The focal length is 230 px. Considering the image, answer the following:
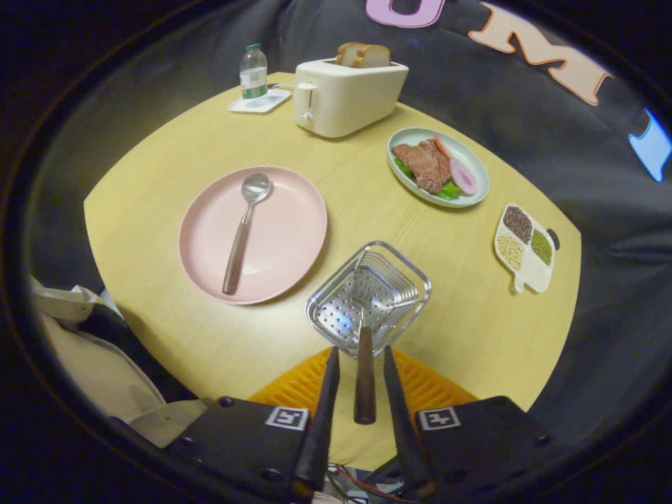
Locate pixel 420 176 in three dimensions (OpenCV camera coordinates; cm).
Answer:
(11.8, -12.8, 29.9)

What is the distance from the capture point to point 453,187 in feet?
1.033

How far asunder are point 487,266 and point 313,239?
261 mm

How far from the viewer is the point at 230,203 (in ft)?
1.007

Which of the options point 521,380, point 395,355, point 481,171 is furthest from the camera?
point 481,171

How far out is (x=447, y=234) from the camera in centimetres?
31.3

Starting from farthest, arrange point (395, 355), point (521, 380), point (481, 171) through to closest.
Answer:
point (481, 171) > point (521, 380) > point (395, 355)

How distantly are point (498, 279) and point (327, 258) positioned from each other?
0.261 metres

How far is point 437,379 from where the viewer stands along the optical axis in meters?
0.090

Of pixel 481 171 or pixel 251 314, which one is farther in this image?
pixel 481 171

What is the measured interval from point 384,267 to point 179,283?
29.2 cm

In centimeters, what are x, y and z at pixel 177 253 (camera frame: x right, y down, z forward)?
(-24.6, -0.1, 29.1)

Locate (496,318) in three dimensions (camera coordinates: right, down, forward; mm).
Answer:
(235, 113, 265)

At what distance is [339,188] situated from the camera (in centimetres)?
33.6

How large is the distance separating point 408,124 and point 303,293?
443 mm

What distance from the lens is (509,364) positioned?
237 millimetres

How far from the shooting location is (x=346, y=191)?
1.097ft

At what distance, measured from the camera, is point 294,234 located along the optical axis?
0.298m

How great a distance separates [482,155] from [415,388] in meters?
0.526

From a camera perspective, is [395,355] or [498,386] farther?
[498,386]

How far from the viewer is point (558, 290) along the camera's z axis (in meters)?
0.278

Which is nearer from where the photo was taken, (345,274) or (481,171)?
(345,274)

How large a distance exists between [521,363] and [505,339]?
0.236 ft
